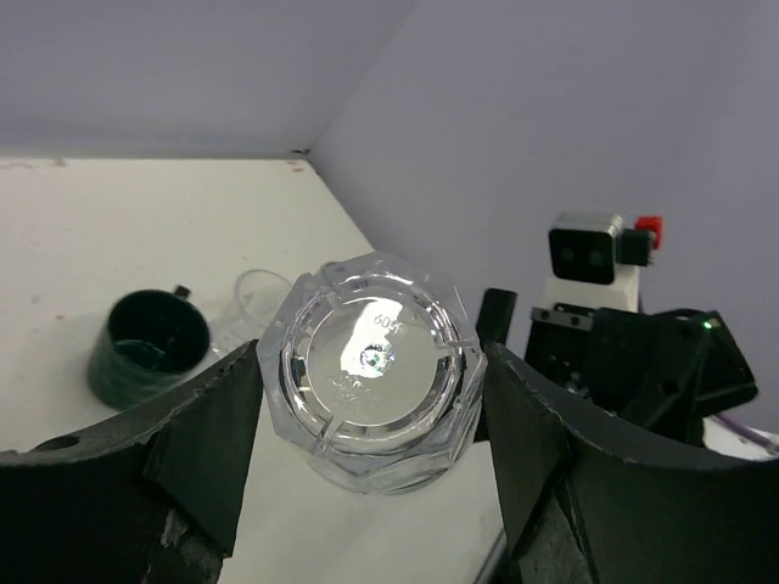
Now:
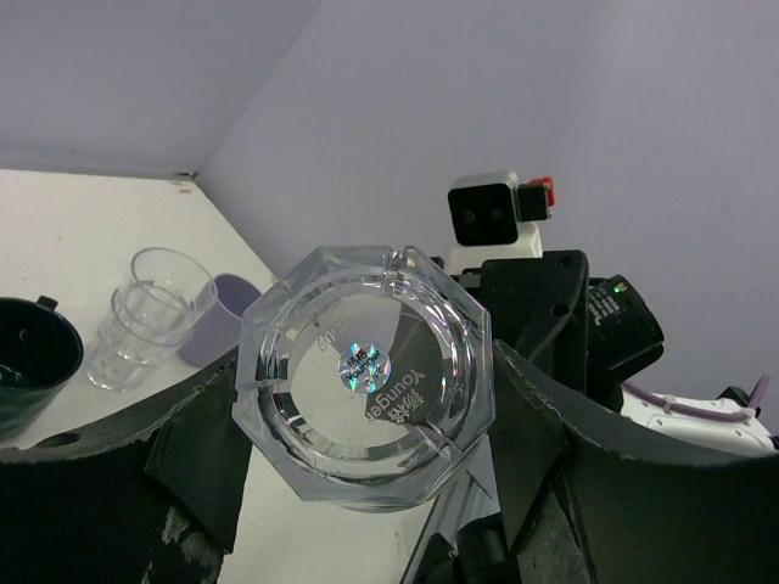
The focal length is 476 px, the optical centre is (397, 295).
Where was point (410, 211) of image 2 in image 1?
[517, 194]
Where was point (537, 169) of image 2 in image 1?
[663, 152]
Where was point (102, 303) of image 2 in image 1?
[227, 290]
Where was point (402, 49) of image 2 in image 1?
[517, 20]
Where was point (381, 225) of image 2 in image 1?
[485, 208]
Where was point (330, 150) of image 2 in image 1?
[437, 129]
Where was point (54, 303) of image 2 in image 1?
[187, 291]
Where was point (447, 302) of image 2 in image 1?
moved
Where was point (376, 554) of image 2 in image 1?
[462, 536]
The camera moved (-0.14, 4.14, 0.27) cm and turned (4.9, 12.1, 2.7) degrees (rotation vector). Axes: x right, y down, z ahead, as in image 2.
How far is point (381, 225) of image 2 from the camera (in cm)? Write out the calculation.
Match in image 1: (485, 208)
Lens distortion: small
Without the rotation = (485, 208) rotated by (-4.9, -12.1, -2.7) degrees = (380, 249)
Shift in y = 249 - 225 = 24 px
Pixels from centre = 249 - 295 = -46 px
Depth = (focal length × move down - pixels from centre × move ahead) / shift = (476 × 4.14 - (-46) × 0.27) / 24 = (1970.64 - (-12.42)) / 24 = 1983.06 / 24 = 82.6 cm
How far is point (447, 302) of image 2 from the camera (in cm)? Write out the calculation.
Match in image 1: it moved, so can't triangulate
Depth by eye ≈ 12.7 cm
